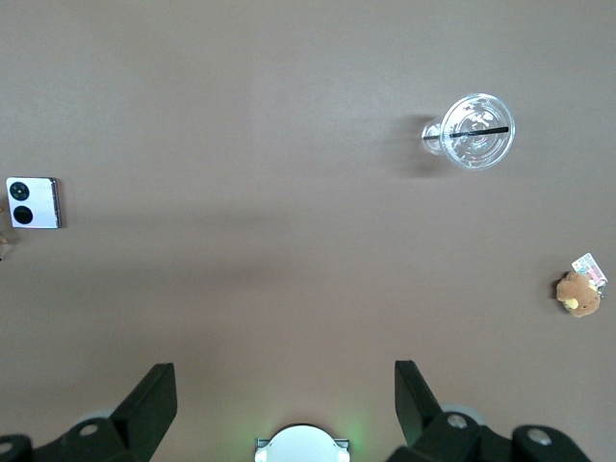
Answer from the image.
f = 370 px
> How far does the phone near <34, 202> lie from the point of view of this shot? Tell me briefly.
The phone near <34, 202> sits 618 millimetres from the camera.
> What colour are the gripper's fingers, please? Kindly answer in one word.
Black
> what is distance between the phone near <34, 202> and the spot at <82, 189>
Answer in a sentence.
The vector from the phone near <34, 202> to the spot at <82, 189> has a length of 79 millimetres.
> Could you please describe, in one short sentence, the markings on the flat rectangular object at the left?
It has two dark round circles on it, resembling camera lenses.
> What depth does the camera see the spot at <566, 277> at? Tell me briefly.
The spot at <566, 277> is at a depth of 662 millimetres.
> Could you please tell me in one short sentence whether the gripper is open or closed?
The gripper is open.
